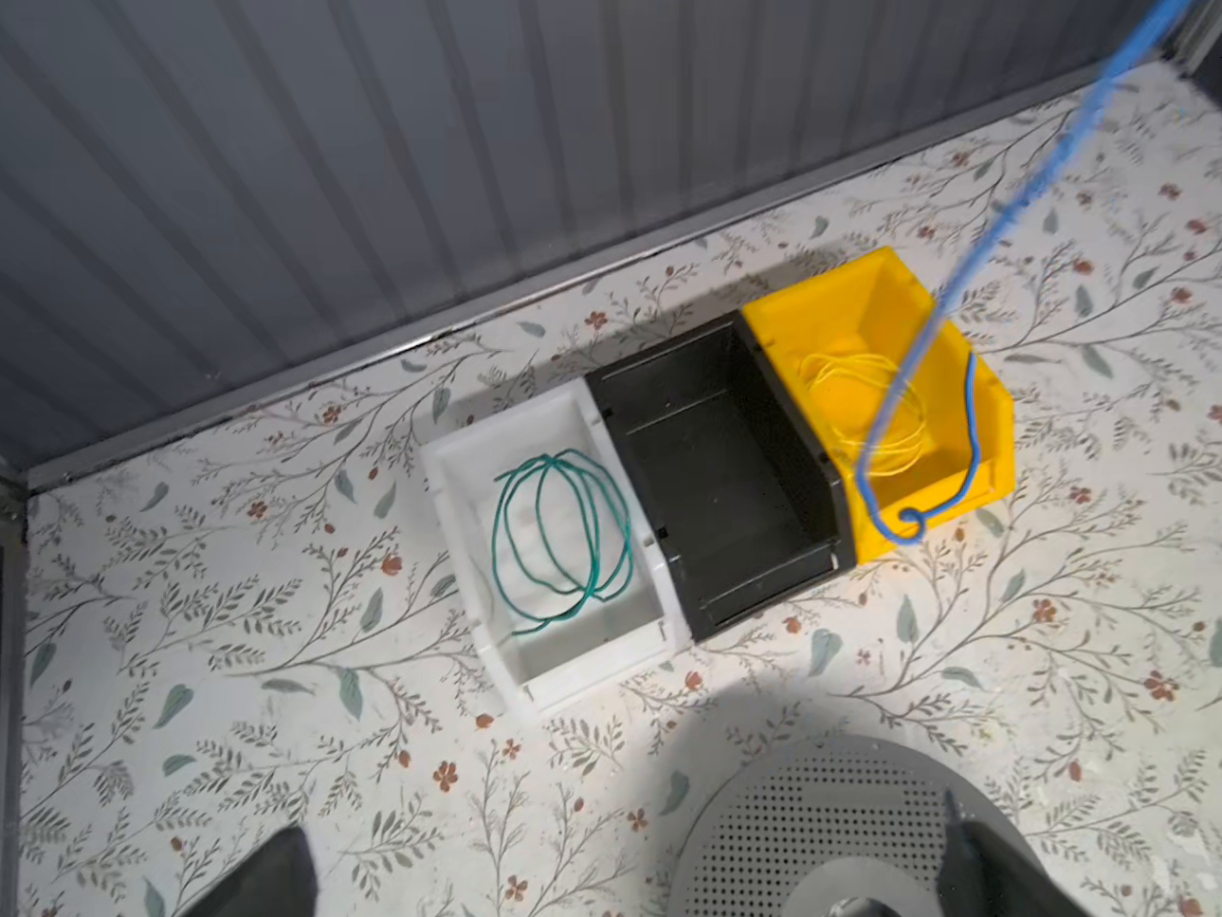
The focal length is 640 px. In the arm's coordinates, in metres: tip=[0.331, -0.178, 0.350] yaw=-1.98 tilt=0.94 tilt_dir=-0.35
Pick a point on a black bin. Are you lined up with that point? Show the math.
Black bin: at (737, 481)
Where the gripper would land if lowered straight down: (671, 846)
Gap right in the picture: about 0.060 m
Gap up in the picture: about 0.229 m
Picture right, in the arm's axes = (cos(yaw), sin(yaw)) = (cos(-1.98), sin(-1.98)) = (-0.398, -0.917)
Picture up, in the arm's axes = (-sin(yaw), cos(yaw)) = (0.917, -0.398)
Move = gap right * picture right + gap up * picture up = 0.060 * (-0.398, -0.917) + 0.229 * (0.917, -0.398) = (0.186, -0.146) m
Goal = tip + move = (0.331, -0.178) + (0.186, -0.146) = (0.517, -0.324) m
Distance to move = sqrt(0.186^2 + (-0.146)^2) = 0.236 m
Lined up (within 0.02 m)? 0.236 >= 0.02, so no
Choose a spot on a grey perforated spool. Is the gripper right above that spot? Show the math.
Grey perforated spool: at (819, 829)
Where the gripper would land if lowered straight down: (671, 846)
Gap right in the picture: about 0.079 m
Gap up in the picture: about 0.007 m
Picture right, in the arm's axes = (cos(yaw), sin(yaw)) = (cos(-1.98), sin(-1.98)) = (-0.398, -0.917)
Picture up, in the arm's axes = (-sin(yaw), cos(yaw)) = (0.917, -0.398)
Move = gap right * picture right + gap up * picture up = 0.079 * (-0.398, -0.917) + 0.007 * (0.917, -0.398) = (-0.025, -0.075) m
Goal = tip + move = (0.331, -0.178) + (-0.025, -0.075) = (0.306, -0.253) m
Distance to move = sqrt((-0.025)^2 + (-0.075)^2) = 0.079 m
Lined up (within 0.02 m)? 0.079 >= 0.02, so no
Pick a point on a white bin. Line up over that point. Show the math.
White bin: at (623, 634)
Where the gripper would land if lowered straight down: (671, 846)
Gap right in the picture: about -0.028 m
Gap up in the picture: about 0.123 m
Picture right, in the arm's axes = (cos(yaw), sin(yaw)) = (cos(-1.98), sin(-1.98)) = (-0.398, -0.917)
Picture up, in the arm's axes = (-sin(yaw), cos(yaw)) = (0.917, -0.398)
Move = gap right * picture right + gap up * picture up = -0.028 * (-0.398, -0.917) + 0.123 * (0.917, -0.398) = (0.124, -0.023) m
Goal = tip + move = (0.331, -0.178) + (0.124, -0.023) = (0.455, -0.201) m
Distance to move = sqrt(0.124^2 + (-0.023)^2) = 0.126 m
Lined up already (within 0.02 m)? 0.126 >= 0.02, so no
